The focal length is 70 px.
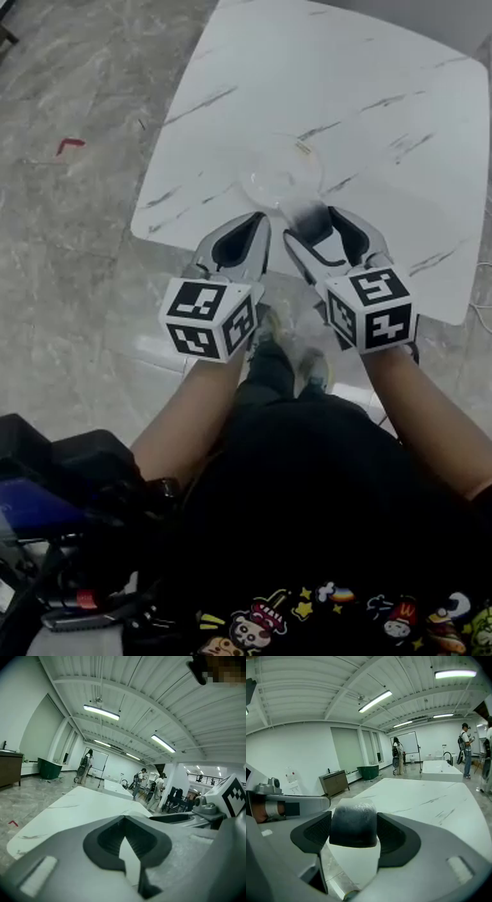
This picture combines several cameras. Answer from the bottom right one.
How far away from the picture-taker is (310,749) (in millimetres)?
5561

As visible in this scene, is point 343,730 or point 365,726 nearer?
point 343,730

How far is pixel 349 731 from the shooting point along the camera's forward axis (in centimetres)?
905.7

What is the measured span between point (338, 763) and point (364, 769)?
3.271 metres

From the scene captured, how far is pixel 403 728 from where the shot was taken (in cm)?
1232.1

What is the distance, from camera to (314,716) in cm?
477.6

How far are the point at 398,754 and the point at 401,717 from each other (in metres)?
7.255

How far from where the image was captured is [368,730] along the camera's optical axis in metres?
11.853

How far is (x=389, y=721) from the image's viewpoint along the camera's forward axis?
11.005 meters

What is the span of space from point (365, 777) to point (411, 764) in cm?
927.7

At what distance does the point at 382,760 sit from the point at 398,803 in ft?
45.867

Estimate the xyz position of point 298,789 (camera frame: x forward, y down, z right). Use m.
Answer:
(4.343, 0.873, -5.597)

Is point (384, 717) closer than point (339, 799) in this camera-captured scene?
No

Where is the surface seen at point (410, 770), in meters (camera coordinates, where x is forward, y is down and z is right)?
(9.857, -1.091, 5.717)

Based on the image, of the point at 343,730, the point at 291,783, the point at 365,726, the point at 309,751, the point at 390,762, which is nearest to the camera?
the point at 291,783

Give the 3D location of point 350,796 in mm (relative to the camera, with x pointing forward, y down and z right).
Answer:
(6036, 1520, -1565)

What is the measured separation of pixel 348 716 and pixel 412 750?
30.425 ft

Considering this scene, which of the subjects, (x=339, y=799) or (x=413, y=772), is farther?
(x=413, y=772)

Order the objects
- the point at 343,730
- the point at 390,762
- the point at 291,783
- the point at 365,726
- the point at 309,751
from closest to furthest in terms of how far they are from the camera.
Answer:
the point at 291,783
the point at 309,751
the point at 343,730
the point at 365,726
the point at 390,762

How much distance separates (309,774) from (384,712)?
11.815 m

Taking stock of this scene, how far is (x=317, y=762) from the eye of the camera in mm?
6163

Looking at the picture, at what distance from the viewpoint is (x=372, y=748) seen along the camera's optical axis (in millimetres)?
12967

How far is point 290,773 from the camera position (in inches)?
161.53
